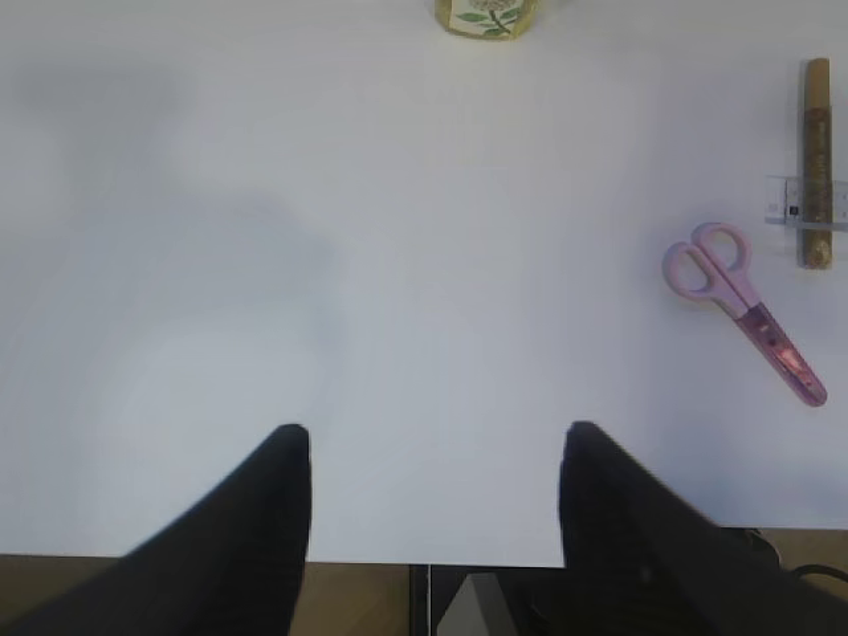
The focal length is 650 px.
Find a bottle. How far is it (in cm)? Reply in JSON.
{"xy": [475, 19], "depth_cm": 38.0}
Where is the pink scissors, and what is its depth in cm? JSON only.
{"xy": [729, 288], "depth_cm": 39.2}
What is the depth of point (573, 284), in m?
0.39
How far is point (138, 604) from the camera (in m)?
0.07
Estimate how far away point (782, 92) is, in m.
0.41
